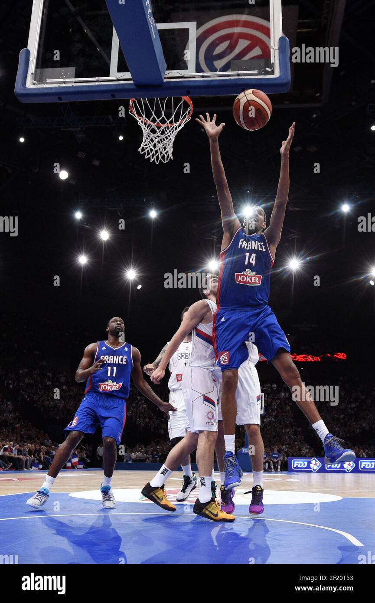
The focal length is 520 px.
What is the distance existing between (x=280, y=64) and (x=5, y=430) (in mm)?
17527

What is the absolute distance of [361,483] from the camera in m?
11.1

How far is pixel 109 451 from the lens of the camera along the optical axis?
554 centimetres

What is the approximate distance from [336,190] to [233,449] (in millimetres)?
14110

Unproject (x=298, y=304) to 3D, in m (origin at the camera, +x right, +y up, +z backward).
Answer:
(5.58, -0.16, -26.20)

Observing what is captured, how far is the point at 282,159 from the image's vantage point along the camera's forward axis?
465 centimetres

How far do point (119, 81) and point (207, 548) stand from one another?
14.2 ft

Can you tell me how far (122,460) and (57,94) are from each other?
1919cm

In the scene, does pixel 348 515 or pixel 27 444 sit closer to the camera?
pixel 348 515

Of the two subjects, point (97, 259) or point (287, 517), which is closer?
point (287, 517)

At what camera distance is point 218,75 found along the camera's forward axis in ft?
17.0

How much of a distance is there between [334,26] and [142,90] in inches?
194

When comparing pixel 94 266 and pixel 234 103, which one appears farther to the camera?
pixel 94 266

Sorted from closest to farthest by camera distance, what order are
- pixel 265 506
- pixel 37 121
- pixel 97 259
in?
pixel 265 506 < pixel 37 121 < pixel 97 259

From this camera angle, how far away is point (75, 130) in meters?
14.9

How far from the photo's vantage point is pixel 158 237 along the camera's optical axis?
21781mm

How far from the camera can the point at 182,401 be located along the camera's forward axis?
6.97 metres

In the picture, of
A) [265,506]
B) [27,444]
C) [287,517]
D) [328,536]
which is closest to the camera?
[328,536]

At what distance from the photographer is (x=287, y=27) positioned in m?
8.03

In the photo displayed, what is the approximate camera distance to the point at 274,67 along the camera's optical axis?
5.12 metres

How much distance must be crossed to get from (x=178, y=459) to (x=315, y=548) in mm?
2149

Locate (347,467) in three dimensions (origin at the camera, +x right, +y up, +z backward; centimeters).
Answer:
(569, -590, -1850)

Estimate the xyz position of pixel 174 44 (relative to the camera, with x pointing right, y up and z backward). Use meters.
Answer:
(-0.14, 2.60, -5.29)
